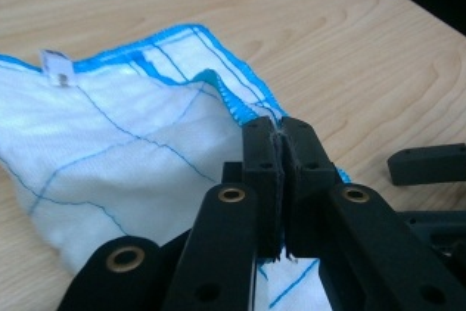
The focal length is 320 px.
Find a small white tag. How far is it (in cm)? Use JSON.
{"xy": [56, 64], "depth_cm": 17.8}
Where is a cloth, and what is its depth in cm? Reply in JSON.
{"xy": [111, 142], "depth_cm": 16.5}
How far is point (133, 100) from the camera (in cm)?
18.7
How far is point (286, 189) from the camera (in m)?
0.087
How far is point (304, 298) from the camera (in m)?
0.148
